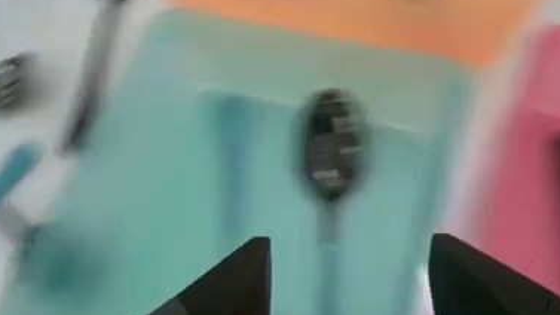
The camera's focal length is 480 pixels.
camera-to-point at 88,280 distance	293 millimeters
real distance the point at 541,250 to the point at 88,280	263 millimeters
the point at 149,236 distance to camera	300 millimeters
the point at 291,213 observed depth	293 millimeters
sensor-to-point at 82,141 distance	339 millimeters
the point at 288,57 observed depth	346 millimeters
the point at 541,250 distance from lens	257 millimeters
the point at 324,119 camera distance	285 millimeters
